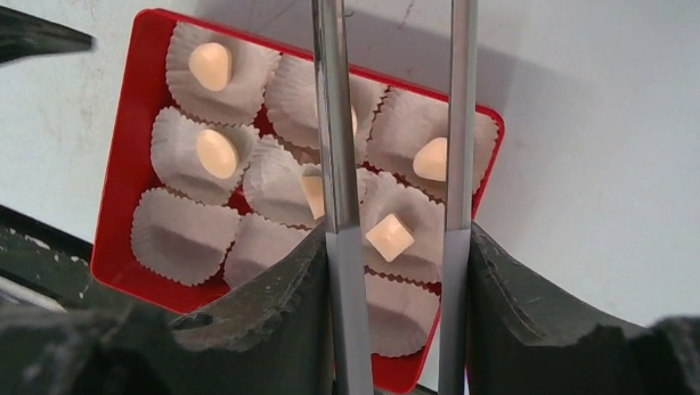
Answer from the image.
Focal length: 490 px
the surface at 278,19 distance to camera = 14.3 inches
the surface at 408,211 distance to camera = 14.3 inches
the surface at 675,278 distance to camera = 13.1 inches
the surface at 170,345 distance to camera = 1.7 inches
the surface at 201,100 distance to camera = 14.9 inches
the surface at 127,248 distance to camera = 15.7 inches
